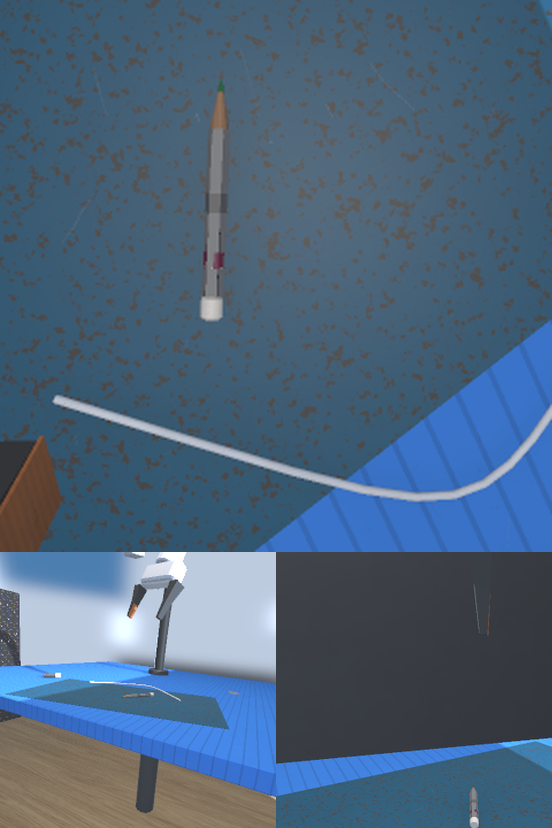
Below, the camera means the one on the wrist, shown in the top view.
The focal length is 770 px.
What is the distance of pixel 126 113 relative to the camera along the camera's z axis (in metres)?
0.31

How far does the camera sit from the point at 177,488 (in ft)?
1.06

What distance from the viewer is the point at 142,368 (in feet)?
1.05

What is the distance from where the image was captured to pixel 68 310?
31.8 cm

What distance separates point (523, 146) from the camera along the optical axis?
0.975 ft

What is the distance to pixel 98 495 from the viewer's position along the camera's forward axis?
0.33 meters
